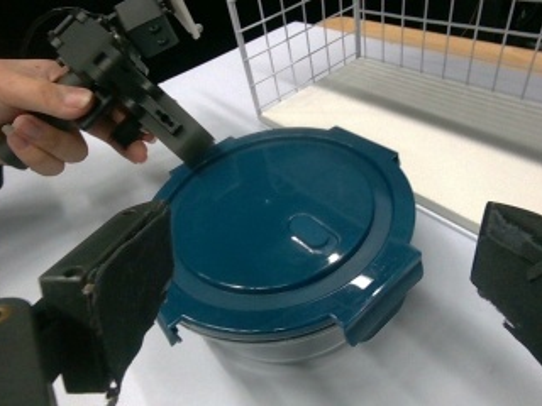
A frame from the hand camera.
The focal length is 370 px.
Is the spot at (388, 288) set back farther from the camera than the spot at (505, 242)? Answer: yep
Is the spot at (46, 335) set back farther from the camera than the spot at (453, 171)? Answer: nope
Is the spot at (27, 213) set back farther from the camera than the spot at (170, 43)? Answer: yep
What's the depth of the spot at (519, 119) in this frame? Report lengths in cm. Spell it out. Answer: twenty-nine centimetres
